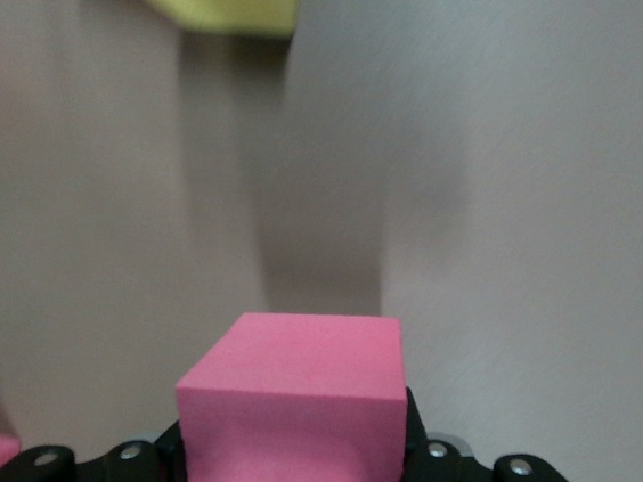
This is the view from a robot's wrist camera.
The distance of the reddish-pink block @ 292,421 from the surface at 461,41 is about nineteen centimetres.
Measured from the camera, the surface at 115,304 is twenty-seven centimetres away.
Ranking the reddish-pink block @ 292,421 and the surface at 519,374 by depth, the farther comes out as the surface at 519,374.
